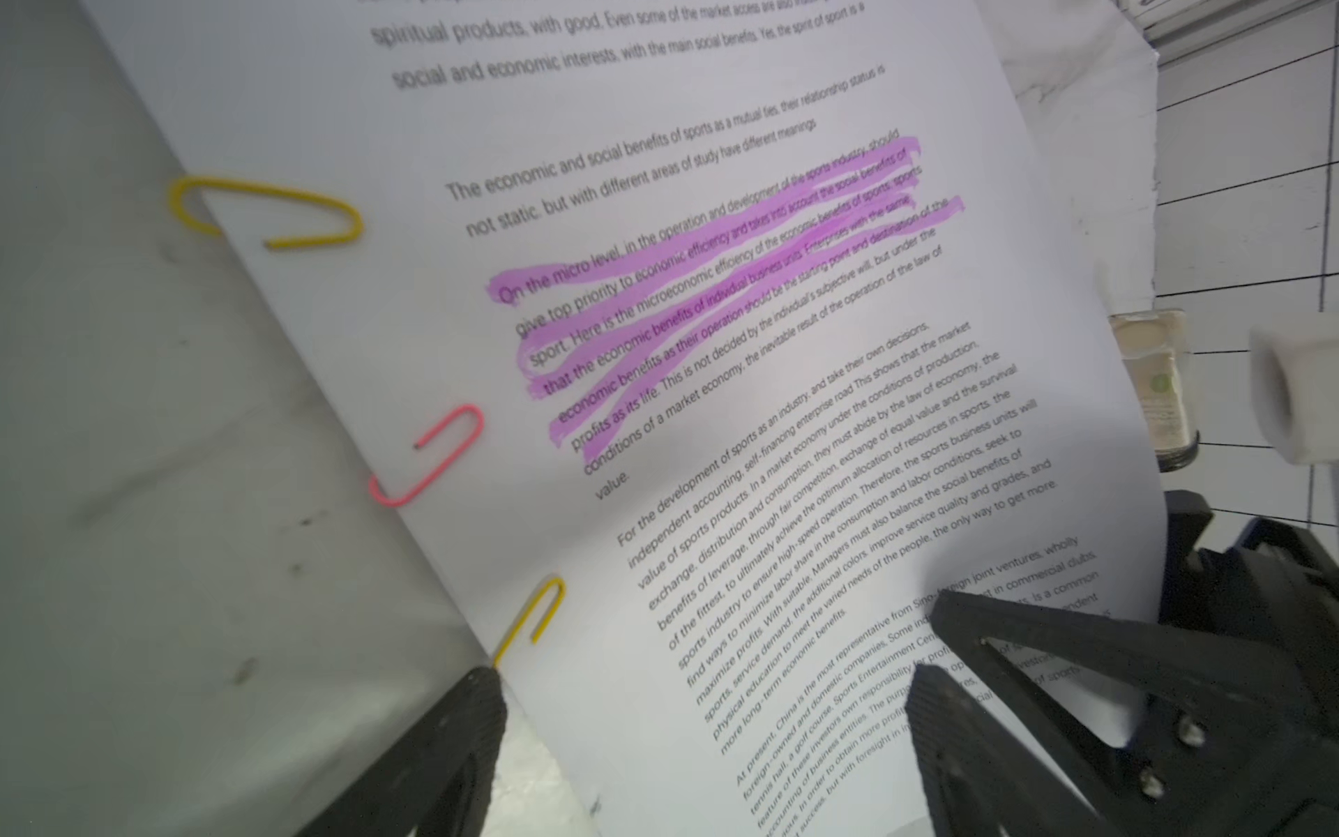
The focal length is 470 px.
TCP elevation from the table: 2.6 centimeters.
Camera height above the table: 10.1 centimeters.
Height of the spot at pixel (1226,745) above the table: 8.9 centimeters.
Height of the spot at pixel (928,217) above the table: 1.6 centimeters.
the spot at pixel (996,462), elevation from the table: 3.0 centimeters.
